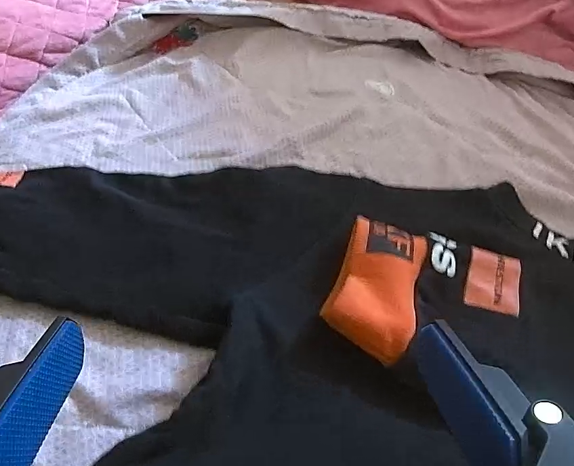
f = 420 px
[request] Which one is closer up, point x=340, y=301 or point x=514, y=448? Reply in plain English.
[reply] Between point x=514, y=448 and point x=340, y=301, the nearer to the camera turns out to be point x=514, y=448.
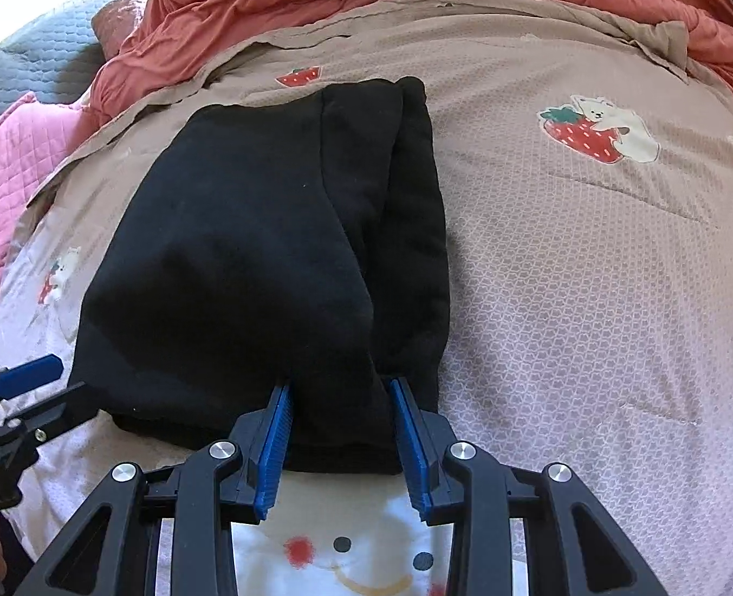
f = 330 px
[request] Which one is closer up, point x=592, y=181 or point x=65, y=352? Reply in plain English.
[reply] Between point x=65, y=352 and point x=592, y=181, the nearer to the camera turns out to be point x=592, y=181.
